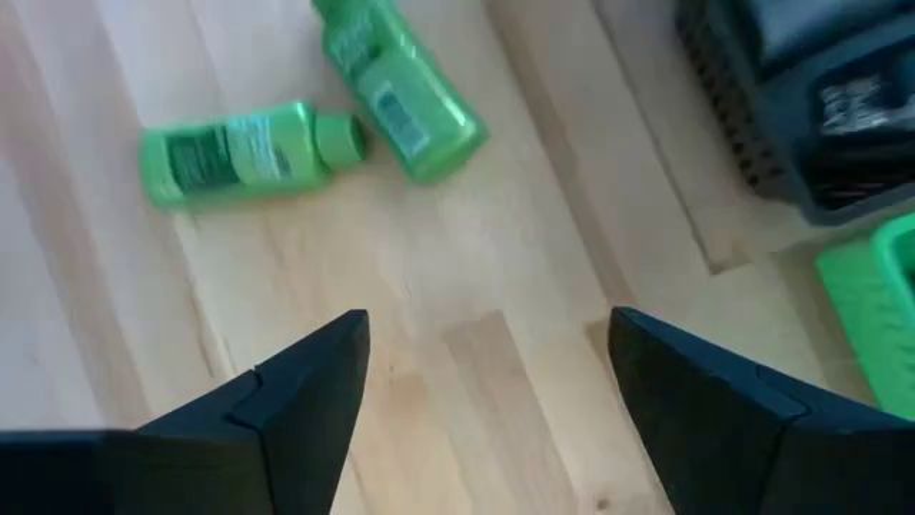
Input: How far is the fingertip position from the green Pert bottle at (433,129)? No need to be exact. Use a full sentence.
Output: The green Pert bottle at (433,129) lies roughly 105 mm from the fingertips.
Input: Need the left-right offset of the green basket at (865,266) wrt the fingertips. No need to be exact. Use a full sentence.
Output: The sideways correction needed to align the end effector with the green basket at (865,266) is 119 mm to the right.
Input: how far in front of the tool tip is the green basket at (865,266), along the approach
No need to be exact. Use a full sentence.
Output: Moving straight along its axis, the tool tip reaches the level of the green basket at (865,266) after 40 mm.
